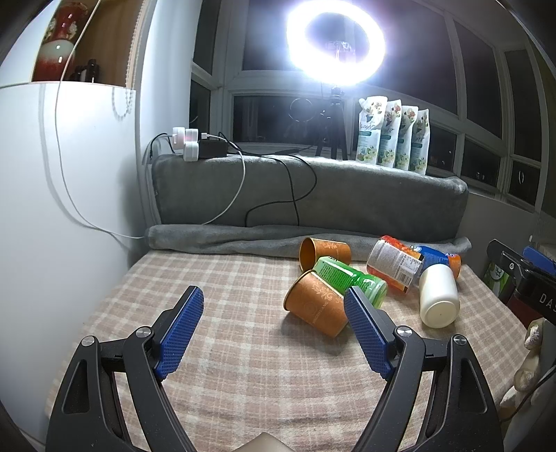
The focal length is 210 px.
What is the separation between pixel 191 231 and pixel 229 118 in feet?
2.838

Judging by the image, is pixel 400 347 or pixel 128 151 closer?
pixel 400 347

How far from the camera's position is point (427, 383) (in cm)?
15.9

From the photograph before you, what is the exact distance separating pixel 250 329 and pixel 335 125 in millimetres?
455

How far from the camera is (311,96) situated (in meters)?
0.971

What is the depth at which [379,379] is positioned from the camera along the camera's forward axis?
0.183 meters

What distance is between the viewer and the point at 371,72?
0.385 metres

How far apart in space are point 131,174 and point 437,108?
5.233 feet

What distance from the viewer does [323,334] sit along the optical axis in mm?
258

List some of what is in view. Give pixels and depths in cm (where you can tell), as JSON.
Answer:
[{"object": "tabletop", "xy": [243, 365], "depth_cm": 20.9}, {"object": "green bottle", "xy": [349, 281]}, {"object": "white cup", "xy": [438, 295], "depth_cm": 22.9}, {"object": "printed label", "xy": [394, 266], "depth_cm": 31.4}, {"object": "bright ring light", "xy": [335, 43]}, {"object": "orange paper cup", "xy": [318, 307], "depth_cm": 24.5}]

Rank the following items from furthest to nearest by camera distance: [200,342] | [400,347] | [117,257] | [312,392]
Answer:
[117,257] > [200,342] > [312,392] > [400,347]

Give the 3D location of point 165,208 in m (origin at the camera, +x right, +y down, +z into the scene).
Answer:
(-0.258, -0.056, 0.460)

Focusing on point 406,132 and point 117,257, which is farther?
point 406,132

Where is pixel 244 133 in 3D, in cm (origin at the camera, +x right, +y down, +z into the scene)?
(-16.7, -55.0, 110.8)

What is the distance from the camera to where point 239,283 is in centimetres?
35.3

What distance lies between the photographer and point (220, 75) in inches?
34.90

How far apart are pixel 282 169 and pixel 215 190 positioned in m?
0.148

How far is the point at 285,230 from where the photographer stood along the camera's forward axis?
445 millimetres
